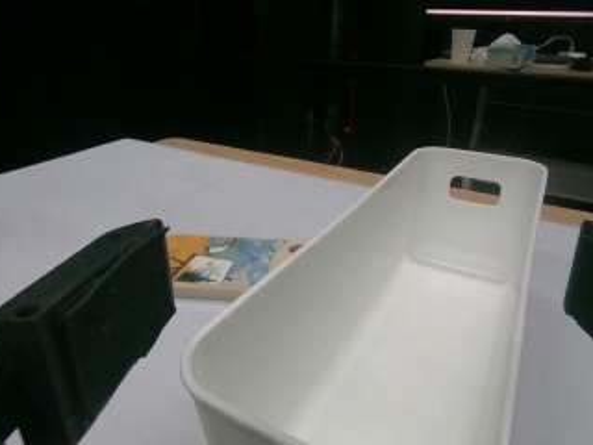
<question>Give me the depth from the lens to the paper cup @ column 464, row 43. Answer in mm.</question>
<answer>1254 millimetres</answer>
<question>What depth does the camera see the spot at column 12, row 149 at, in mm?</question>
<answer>1244 millimetres</answer>
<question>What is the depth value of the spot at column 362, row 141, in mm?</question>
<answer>2155 millimetres</answer>
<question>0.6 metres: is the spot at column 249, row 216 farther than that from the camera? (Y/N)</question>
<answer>N</answer>
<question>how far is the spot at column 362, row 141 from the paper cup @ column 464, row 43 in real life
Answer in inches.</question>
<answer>36.7 inches</answer>
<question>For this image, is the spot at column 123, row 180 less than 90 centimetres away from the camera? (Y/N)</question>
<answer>Y</answer>
